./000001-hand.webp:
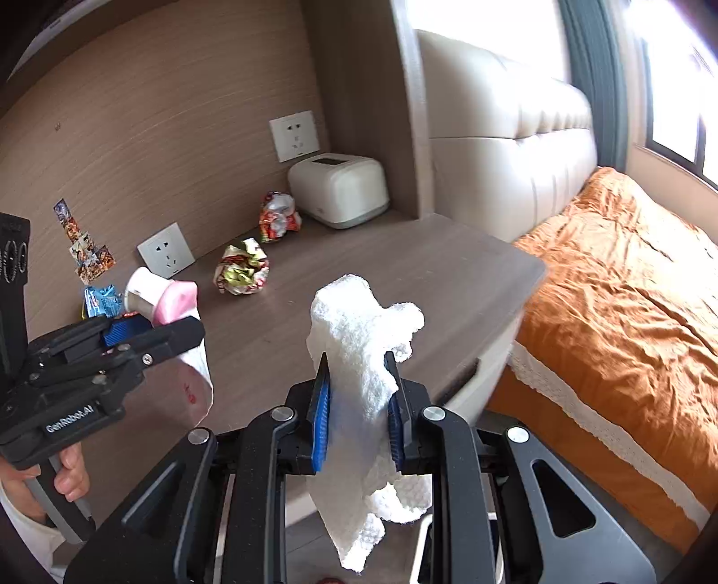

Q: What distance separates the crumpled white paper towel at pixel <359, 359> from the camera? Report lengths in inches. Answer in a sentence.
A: The camera is 3.9 in from the crumpled white paper towel at pixel <359, 359>.
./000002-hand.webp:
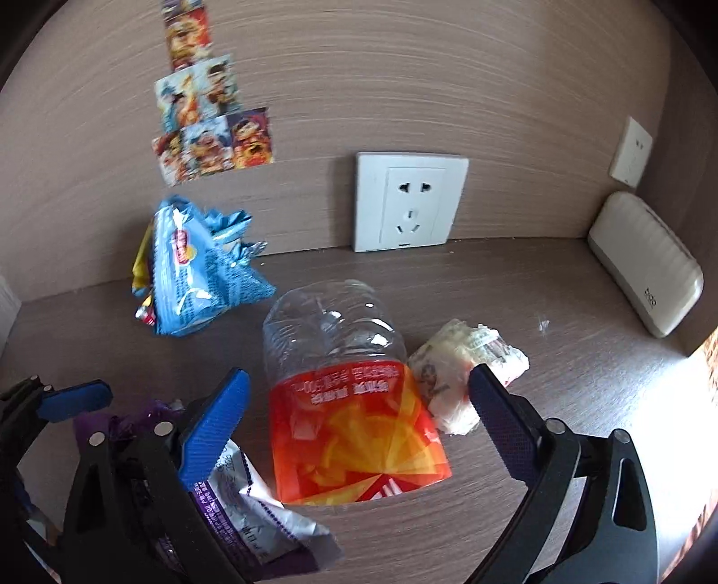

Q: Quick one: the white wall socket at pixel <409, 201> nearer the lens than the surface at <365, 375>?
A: no
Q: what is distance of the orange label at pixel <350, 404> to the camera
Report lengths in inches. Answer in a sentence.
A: The depth is 3.9 in.
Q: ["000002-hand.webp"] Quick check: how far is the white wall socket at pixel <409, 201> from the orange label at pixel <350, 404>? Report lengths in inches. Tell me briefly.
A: 6.0 in
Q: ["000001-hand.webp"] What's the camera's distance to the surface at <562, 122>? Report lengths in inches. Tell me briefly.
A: Roughly 27.9 in from the viewpoint.
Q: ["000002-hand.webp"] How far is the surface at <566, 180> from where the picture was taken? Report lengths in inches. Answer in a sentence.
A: It's about 7.9 in away.
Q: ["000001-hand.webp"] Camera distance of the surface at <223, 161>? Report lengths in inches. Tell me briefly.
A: 15.3 in from the camera.
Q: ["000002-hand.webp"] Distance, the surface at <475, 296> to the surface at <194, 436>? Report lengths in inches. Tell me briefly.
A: Roughly 7.8 in.
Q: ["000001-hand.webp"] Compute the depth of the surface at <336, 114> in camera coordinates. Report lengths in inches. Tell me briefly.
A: Roughly 16.4 in from the viewpoint.
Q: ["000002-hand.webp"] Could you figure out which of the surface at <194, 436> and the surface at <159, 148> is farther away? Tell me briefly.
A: the surface at <159, 148>
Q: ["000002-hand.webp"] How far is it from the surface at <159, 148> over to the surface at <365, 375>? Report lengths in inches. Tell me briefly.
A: Roughly 7.5 in in a straight line.
